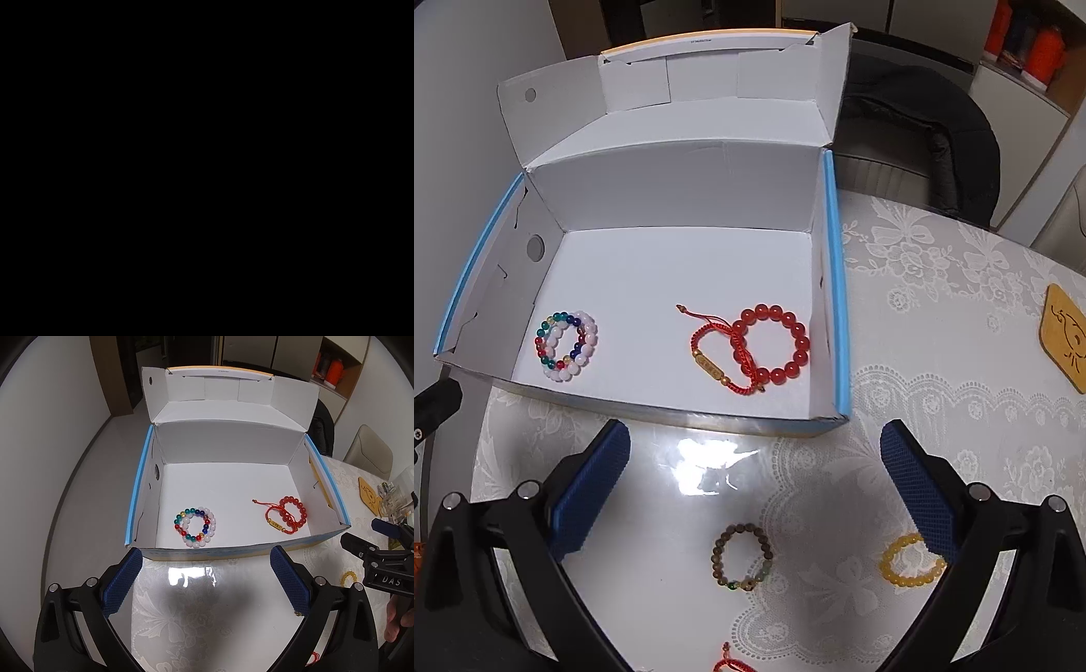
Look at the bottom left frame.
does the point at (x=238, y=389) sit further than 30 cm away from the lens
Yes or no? yes
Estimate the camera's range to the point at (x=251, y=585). approx. 25.2 cm
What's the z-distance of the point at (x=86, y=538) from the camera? approx. 100.0 cm
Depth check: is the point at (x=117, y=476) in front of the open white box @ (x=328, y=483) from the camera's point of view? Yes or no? no
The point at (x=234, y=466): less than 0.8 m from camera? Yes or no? yes
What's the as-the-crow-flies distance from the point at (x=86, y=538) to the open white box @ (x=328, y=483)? approx. 145.0 cm
